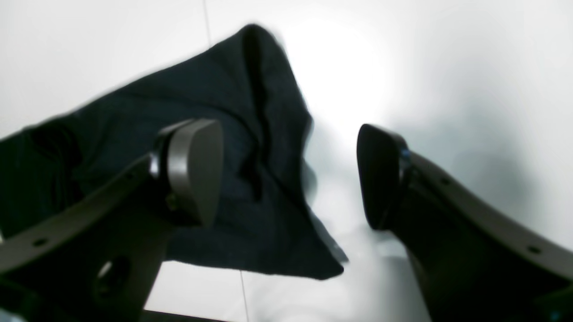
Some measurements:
which nearer the surface at [390, 50] vs the black cloth at pixel [251, 133]: surface at [390, 50]
distance the surface at [390, 50] to the black cloth at pixel [251, 133] (centimeters): 12.6
depth of the surface at [160, 95] (centimeters): 23.8
estimated depth of the surface at [108, 78] (centimeters): 26.5
the surface at [236, 210] distance from lens (centimeters): 23.2
